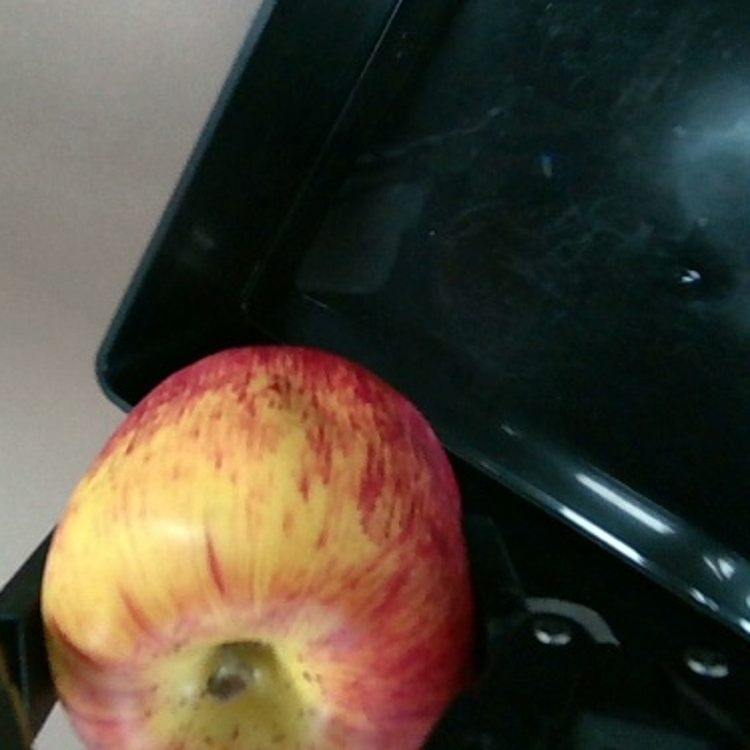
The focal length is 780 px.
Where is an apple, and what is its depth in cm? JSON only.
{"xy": [259, 574], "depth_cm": 10.5}
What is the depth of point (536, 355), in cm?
31.4
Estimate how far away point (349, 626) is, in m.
0.108
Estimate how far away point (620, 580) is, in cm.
31.0
